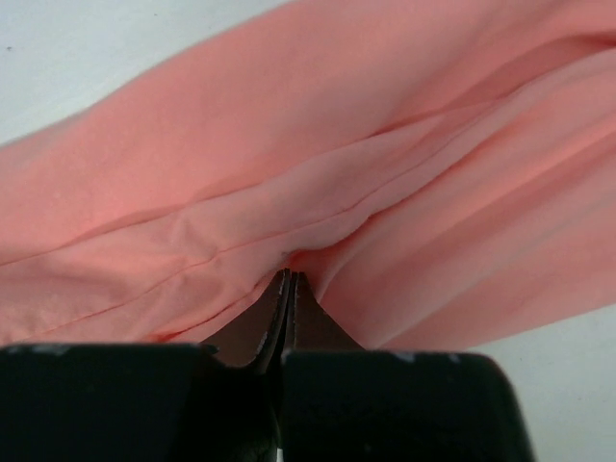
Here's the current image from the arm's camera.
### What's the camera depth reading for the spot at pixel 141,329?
15cm

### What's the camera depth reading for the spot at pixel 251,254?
16cm

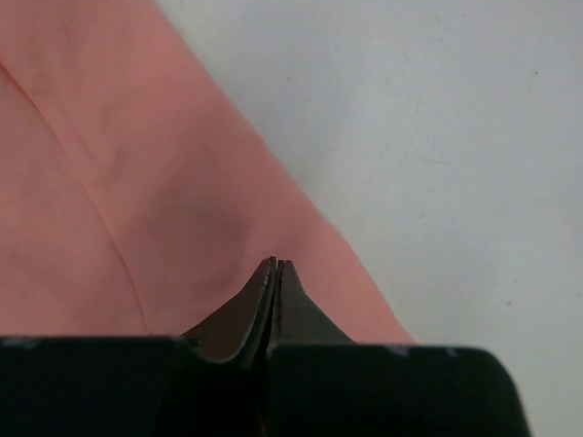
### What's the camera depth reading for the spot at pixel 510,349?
26cm

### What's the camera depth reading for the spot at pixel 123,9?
17cm

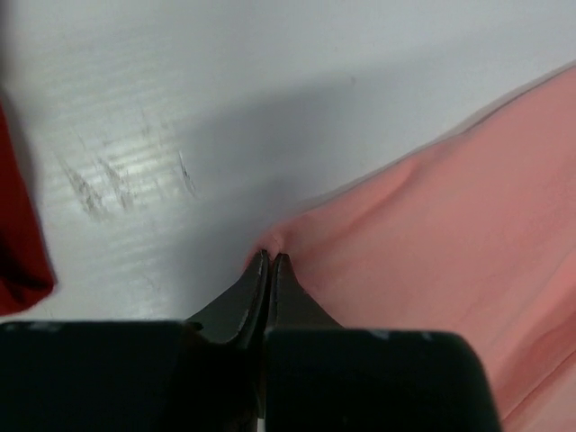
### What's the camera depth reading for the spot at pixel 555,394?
20cm

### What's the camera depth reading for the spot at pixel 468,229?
17cm

